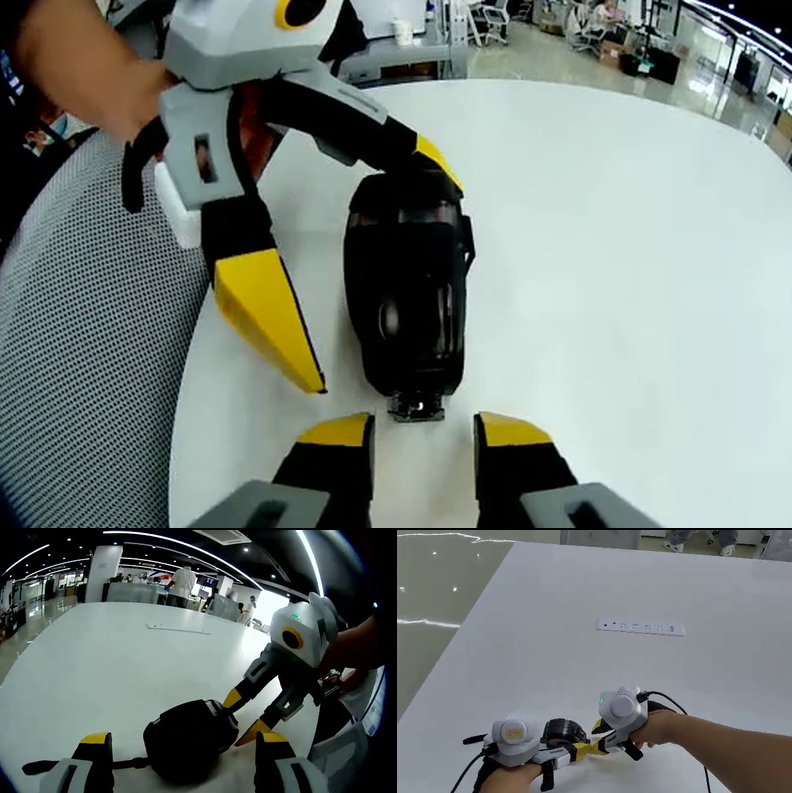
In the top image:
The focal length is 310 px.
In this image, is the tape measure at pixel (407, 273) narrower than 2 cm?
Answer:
no
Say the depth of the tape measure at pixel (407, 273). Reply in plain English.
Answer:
From the viewpoint of this photo, the tape measure at pixel (407, 273) is 11.1 cm away.
